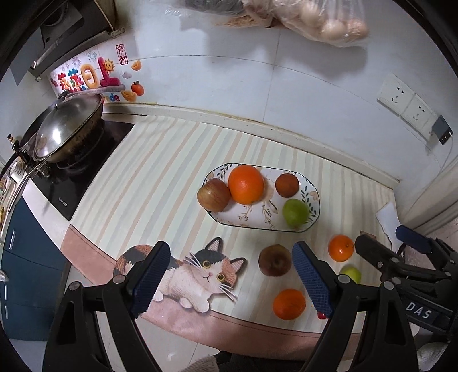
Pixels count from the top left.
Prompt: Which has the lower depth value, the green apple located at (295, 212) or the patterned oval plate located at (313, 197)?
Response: The green apple.

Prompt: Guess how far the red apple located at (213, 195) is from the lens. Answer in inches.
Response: 12.9 in.

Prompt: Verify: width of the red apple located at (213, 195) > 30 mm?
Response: Yes.

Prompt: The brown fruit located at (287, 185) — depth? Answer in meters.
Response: 0.371 m.

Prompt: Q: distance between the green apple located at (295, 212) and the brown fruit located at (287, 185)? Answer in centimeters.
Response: 6.6 cm.

